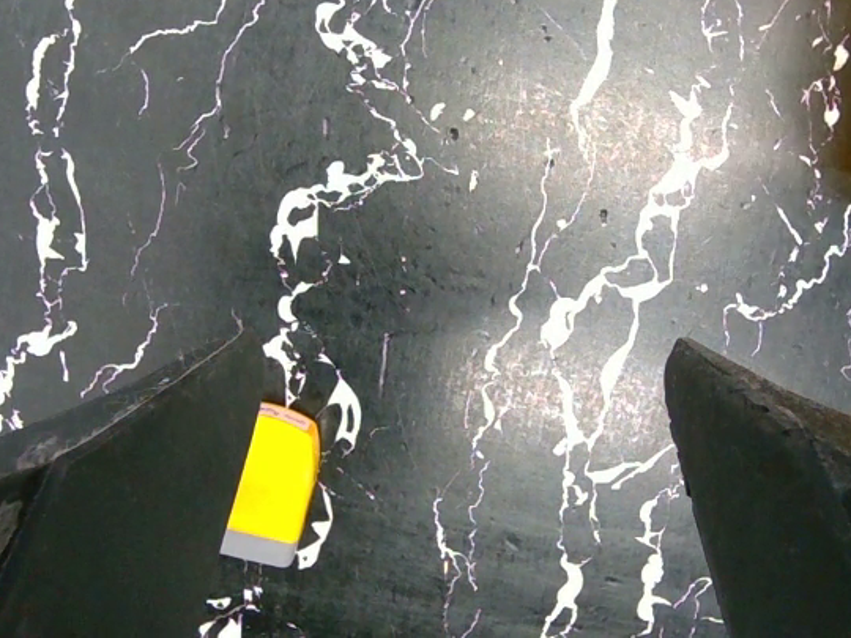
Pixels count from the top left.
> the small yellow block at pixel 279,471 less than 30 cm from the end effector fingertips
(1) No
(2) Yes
(2)
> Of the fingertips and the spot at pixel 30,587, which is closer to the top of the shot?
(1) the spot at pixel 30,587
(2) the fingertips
(2)
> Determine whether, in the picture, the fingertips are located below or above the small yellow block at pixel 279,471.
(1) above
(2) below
(1)
